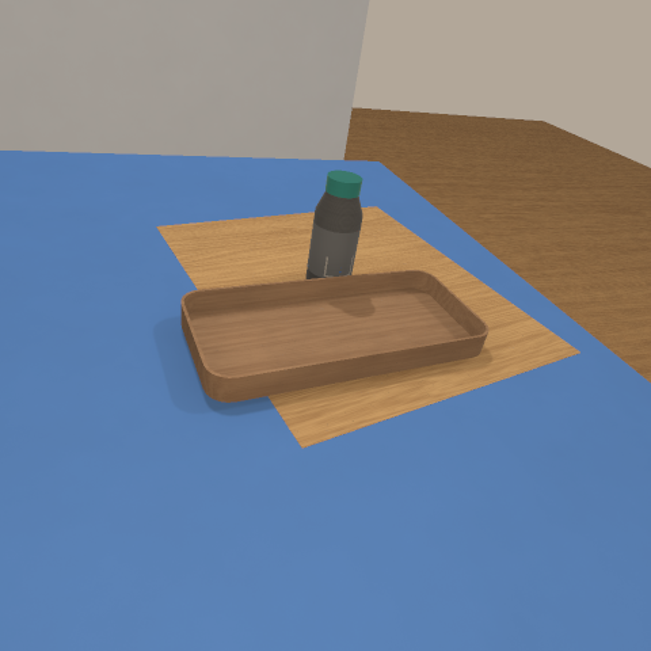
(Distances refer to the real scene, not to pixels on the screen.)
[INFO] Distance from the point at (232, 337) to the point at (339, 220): 133 millimeters
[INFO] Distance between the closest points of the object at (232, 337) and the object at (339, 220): 5 millimeters
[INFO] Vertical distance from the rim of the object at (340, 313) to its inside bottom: 19 millimeters
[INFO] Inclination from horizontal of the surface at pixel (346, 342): 0 deg
